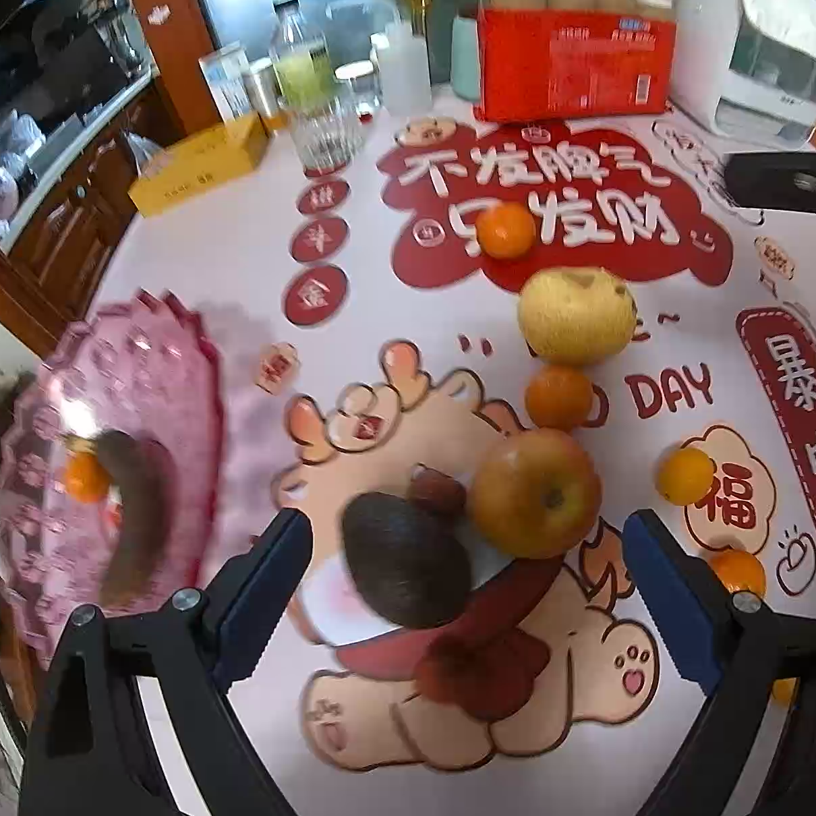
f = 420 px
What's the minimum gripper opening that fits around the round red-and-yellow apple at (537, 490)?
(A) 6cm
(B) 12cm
(A)
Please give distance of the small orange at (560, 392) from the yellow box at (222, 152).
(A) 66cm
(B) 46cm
(B)
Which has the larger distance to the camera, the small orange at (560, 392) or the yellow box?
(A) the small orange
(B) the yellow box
(B)
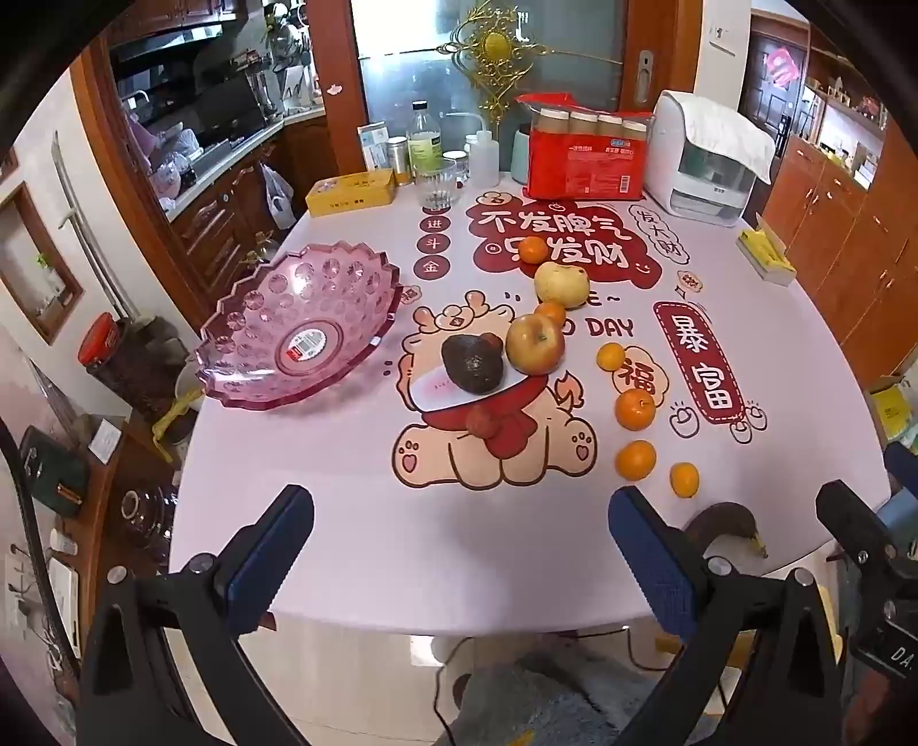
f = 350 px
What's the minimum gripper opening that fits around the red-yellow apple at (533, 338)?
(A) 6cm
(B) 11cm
(A)
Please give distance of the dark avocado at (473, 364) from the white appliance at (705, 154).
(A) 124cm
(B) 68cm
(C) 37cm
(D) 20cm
(B)
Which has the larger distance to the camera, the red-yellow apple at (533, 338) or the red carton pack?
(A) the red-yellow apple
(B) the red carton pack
(B)
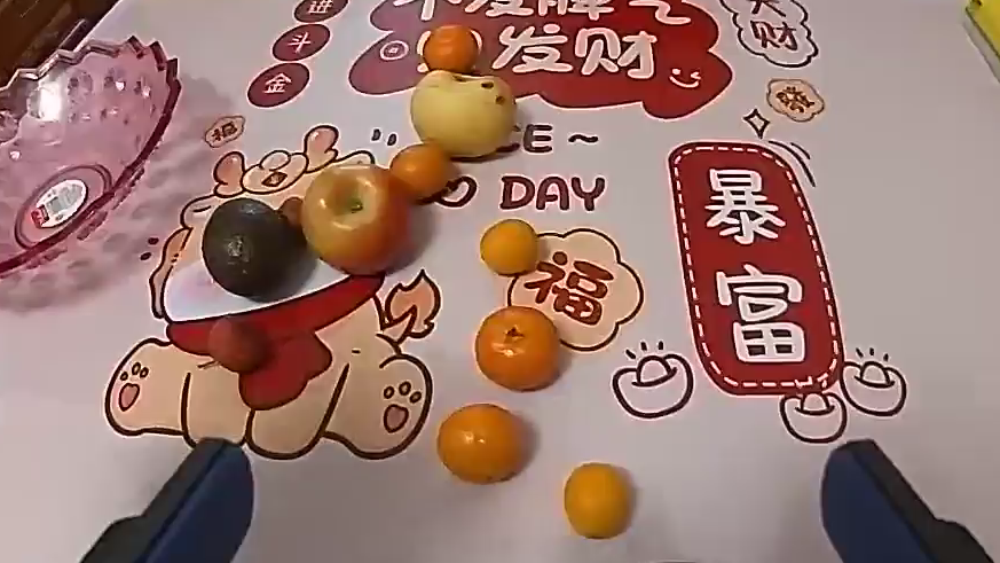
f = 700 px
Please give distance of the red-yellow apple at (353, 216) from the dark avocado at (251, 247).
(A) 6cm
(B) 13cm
(A)
